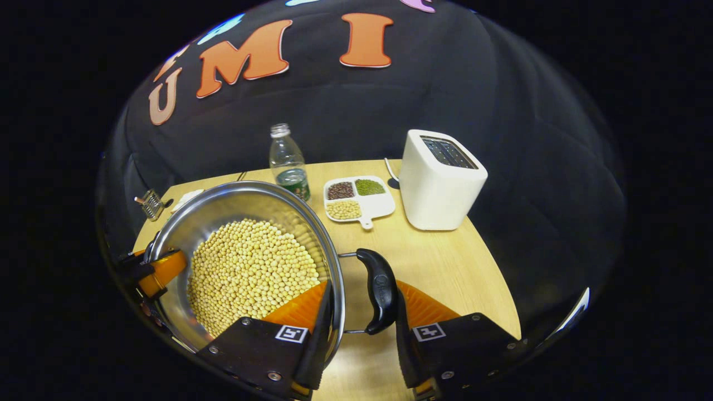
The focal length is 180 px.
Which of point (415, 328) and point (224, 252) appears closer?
point (415, 328)

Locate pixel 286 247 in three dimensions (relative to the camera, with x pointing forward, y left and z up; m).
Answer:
(0.189, 0.073, -0.036)

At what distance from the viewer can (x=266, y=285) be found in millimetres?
158

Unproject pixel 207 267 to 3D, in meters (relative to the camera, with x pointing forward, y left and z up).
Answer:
(0.162, 0.176, -0.067)

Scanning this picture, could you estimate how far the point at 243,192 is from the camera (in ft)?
0.591

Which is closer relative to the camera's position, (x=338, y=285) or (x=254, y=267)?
(x=338, y=285)

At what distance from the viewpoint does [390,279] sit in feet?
0.388

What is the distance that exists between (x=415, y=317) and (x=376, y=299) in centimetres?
3.4

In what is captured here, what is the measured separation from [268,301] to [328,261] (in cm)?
8.6

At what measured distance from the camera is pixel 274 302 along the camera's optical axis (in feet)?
0.483

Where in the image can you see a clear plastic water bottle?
[286,161]

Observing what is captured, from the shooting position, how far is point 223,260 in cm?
17.0

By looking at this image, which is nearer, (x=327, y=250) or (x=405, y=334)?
(x=405, y=334)

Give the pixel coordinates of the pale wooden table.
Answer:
(445, 267)

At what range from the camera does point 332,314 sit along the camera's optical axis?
0.345ft

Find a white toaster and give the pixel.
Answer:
[440,181]

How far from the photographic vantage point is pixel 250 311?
136mm

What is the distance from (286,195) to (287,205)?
0.013 meters

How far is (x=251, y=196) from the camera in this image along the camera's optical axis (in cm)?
18.5

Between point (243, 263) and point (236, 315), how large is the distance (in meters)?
0.068
